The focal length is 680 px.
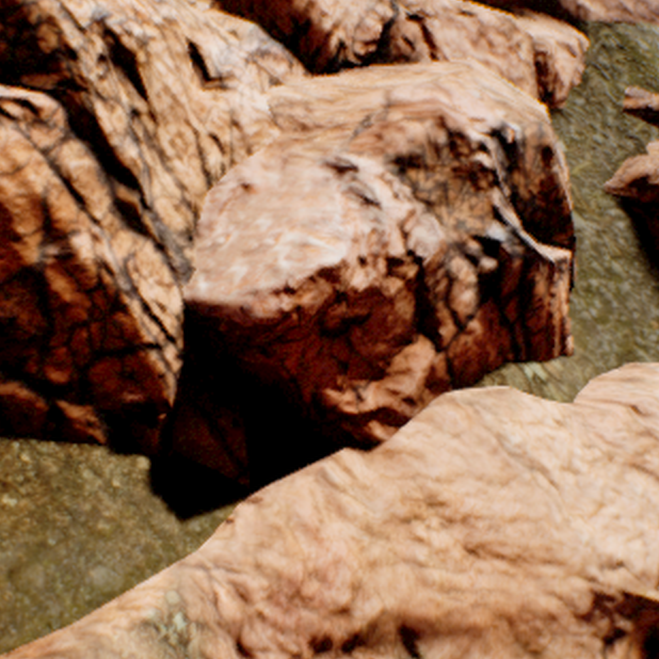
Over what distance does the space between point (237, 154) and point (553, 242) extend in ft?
37.3

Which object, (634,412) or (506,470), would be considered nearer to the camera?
(506,470)

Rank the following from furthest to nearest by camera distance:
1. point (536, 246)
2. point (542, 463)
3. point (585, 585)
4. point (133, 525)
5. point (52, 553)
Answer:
point (536, 246) → point (542, 463) → point (585, 585) → point (133, 525) → point (52, 553)

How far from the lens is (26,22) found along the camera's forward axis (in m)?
15.8

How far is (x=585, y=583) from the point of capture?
58.7ft

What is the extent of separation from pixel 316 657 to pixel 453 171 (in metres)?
14.0

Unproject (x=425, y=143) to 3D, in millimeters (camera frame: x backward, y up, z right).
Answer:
(-21006, 5665, 2900)

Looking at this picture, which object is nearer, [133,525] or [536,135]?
[133,525]

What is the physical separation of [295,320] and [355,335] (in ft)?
7.70

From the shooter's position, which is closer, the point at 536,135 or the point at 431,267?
the point at 431,267

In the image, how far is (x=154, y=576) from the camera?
15647 millimetres

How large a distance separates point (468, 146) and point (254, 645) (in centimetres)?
1526

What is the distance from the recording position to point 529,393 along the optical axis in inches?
878

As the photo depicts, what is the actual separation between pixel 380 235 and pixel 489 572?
918 cm

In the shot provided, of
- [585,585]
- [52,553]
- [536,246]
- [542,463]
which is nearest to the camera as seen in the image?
[52,553]

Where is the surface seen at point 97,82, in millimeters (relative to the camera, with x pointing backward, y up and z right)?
(-16598, 6057, -5718)

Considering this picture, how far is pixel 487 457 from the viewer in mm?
18960

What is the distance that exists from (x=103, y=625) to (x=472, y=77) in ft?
67.8

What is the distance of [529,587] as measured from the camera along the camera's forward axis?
57.8ft

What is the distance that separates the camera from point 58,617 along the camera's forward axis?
47.0 feet

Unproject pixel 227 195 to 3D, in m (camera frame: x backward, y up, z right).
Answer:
(-20.51, 4.04, -3.11)

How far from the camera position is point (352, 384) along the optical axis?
739 inches

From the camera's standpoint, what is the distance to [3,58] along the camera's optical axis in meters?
15.7
